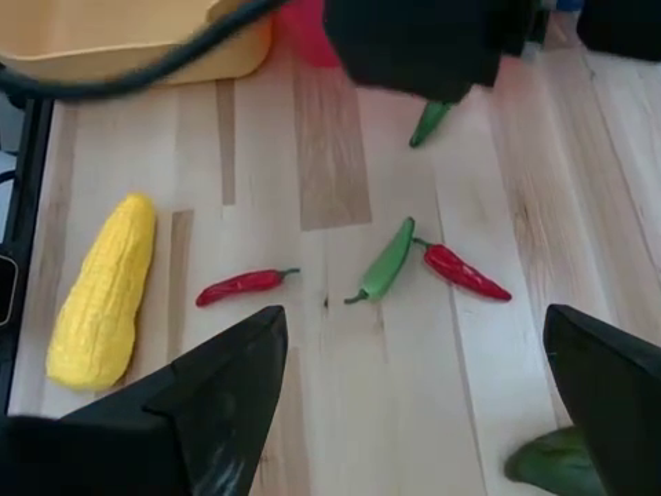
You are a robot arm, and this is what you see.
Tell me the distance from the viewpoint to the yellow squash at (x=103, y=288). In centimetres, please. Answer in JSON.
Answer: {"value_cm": 26.6}
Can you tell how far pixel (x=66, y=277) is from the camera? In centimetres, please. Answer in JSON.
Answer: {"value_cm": 30.9}
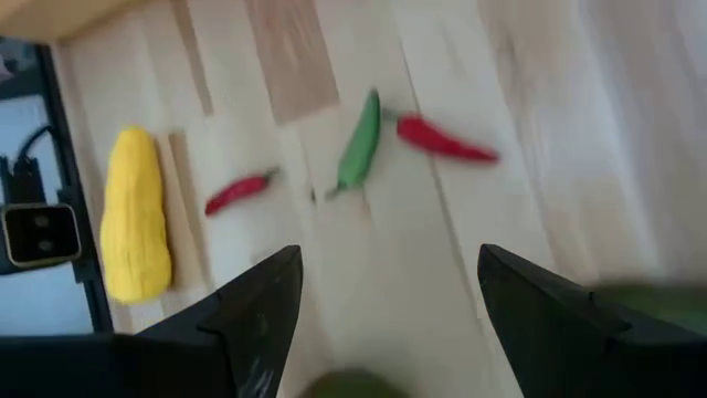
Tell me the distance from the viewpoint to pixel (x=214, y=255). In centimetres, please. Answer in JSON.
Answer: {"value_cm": 24.7}
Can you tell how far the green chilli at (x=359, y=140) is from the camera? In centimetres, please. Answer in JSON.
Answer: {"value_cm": 20.1}
